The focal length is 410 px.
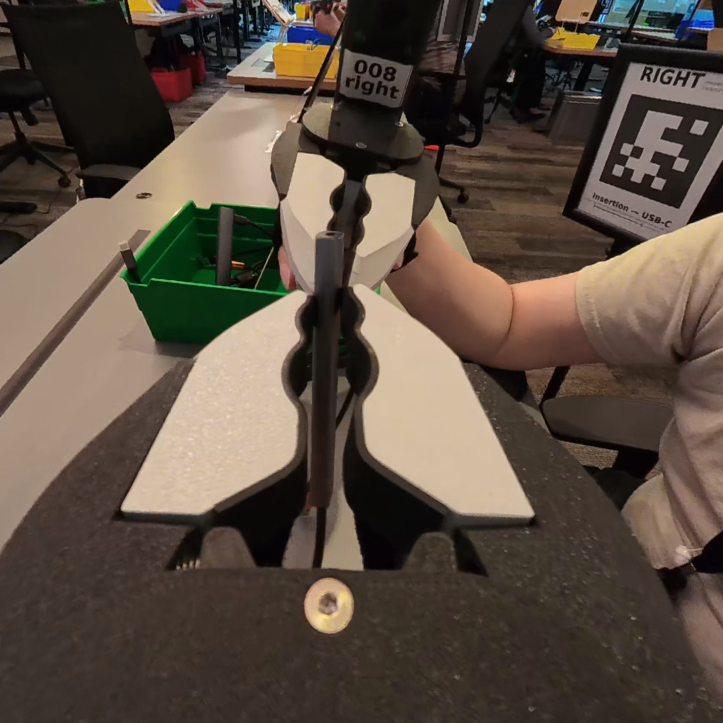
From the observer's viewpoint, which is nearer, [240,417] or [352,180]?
[240,417]

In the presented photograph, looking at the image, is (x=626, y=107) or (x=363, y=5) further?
(x=626, y=107)

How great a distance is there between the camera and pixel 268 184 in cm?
95.8

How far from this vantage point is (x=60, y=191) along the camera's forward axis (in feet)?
7.300

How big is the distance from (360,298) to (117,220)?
78.8 cm

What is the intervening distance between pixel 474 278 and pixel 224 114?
1401mm

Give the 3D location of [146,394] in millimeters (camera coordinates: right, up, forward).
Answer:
(-45, -7, 83)

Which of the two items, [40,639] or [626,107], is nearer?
[40,639]

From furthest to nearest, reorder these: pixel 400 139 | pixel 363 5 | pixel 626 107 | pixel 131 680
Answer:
pixel 626 107, pixel 400 139, pixel 363 5, pixel 131 680

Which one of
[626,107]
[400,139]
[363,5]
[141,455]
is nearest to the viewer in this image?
[141,455]

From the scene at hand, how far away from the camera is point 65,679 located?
4.5 centimetres

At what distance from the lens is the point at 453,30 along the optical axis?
151.2cm

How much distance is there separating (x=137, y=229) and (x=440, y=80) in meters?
1.832

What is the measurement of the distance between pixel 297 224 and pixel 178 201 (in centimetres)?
82.6

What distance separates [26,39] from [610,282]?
1502 millimetres

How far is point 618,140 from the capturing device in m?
0.735

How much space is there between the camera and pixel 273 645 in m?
0.049

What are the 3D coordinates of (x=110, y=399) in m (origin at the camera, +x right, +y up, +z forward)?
(-0.273, -0.041, 0.430)

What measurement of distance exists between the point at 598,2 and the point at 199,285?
5739 millimetres

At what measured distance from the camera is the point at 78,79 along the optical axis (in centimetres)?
109.5

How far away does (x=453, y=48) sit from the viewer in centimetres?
179.1

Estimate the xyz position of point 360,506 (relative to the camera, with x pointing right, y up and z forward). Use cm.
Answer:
(0.0, -2.6, 7.7)

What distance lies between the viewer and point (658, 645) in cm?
5.6
